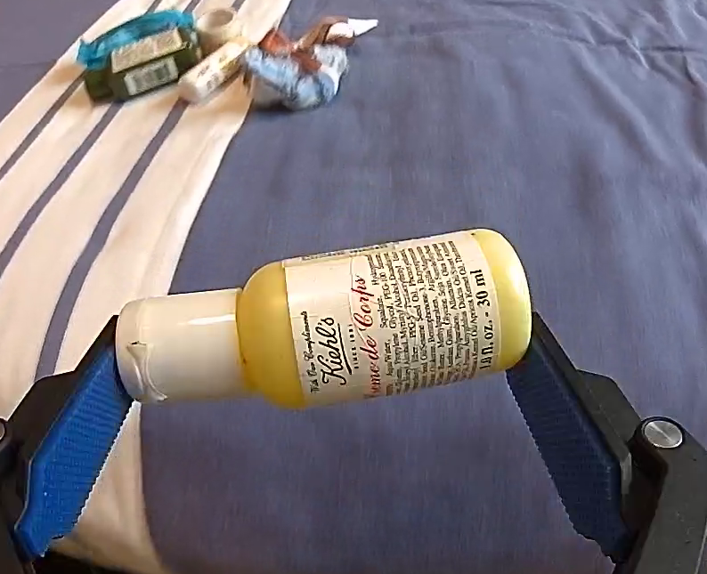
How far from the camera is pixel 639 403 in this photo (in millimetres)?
178

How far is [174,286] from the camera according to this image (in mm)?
217

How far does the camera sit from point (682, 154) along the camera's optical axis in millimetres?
251

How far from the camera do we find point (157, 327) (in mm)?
102

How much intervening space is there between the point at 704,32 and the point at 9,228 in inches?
20.94

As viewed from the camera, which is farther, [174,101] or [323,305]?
[174,101]

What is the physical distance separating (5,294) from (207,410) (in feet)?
0.39

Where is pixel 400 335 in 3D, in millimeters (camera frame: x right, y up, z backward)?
(8, -9, -100)

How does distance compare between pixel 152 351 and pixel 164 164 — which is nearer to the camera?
pixel 152 351

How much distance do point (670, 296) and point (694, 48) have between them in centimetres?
27.6

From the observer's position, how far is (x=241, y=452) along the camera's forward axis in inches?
7.38

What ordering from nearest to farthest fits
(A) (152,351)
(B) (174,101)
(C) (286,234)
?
(A) (152,351), (C) (286,234), (B) (174,101)

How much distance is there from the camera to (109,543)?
200 millimetres

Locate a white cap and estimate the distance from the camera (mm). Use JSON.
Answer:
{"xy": [184, 348], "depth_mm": 101}

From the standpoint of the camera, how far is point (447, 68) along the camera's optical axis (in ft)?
1.02

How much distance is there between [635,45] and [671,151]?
0.488 feet

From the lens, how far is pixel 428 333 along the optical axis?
10.0cm

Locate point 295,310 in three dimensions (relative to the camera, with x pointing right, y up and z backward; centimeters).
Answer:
(-1.1, -0.4, -10.0)
